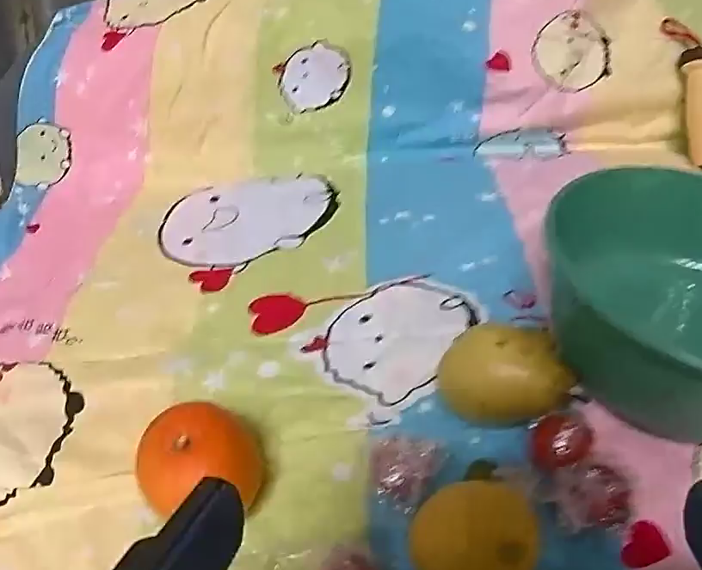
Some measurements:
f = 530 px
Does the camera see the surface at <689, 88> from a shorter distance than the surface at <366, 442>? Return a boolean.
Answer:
false
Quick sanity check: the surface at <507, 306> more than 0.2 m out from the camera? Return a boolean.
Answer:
true
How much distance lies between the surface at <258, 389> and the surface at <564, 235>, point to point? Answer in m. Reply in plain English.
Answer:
That's roughly 0.210 m.
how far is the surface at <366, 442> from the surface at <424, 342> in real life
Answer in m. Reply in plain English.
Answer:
I get 0.080 m.
